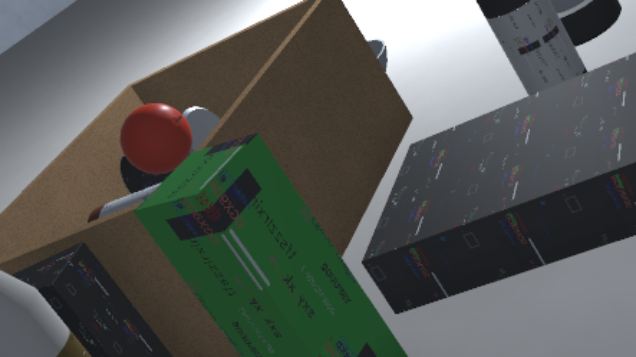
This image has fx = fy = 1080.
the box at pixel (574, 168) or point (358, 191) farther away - point (358, 191)
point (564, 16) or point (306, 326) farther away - point (564, 16)
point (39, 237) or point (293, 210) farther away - point (39, 237)
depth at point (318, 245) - 72.4 cm
